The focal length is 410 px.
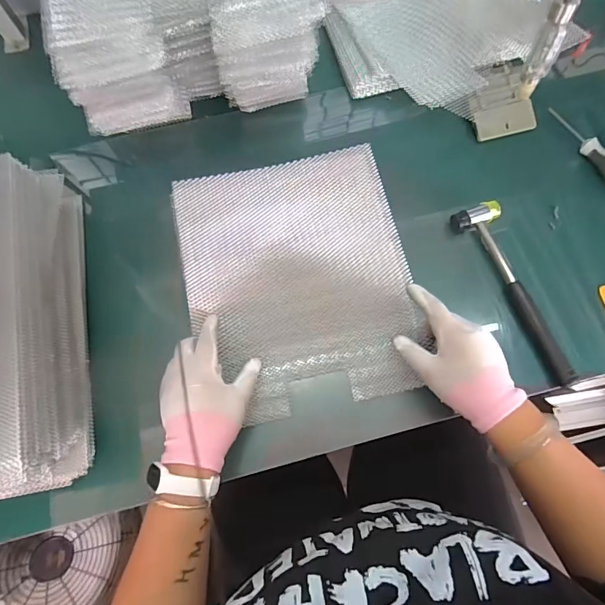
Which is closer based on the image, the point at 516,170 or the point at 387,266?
the point at 387,266

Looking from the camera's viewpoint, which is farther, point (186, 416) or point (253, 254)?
point (253, 254)

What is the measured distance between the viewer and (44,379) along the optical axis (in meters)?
0.41

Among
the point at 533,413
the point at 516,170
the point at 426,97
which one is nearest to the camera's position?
the point at 533,413

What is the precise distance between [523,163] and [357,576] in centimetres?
83.5

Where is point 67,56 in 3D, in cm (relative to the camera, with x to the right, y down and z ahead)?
(-23.6, -24.7, 41.1)

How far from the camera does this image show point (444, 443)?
0.65 metres

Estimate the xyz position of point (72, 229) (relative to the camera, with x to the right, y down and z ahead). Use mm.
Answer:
(-298, -94, 529)

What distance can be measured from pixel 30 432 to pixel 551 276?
0.91 metres

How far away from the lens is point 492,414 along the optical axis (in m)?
0.40

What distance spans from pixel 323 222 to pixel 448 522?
373 mm

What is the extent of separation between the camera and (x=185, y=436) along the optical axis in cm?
40.9

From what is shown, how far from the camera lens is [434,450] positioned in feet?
2.15

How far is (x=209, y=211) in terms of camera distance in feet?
1.75

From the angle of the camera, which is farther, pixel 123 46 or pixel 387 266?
pixel 387 266

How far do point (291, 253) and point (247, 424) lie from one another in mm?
223

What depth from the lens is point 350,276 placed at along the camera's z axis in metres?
0.53

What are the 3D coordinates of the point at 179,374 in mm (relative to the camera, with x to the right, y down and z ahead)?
(-131, 76, 433)

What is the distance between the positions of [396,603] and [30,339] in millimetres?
390

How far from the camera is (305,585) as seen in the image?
0.874 ft

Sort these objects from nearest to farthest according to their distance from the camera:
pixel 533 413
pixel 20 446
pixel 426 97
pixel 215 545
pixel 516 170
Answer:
pixel 20 446 < pixel 533 413 < pixel 215 545 < pixel 426 97 < pixel 516 170

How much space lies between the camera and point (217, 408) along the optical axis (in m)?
0.42

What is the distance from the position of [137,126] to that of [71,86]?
3.12 inches
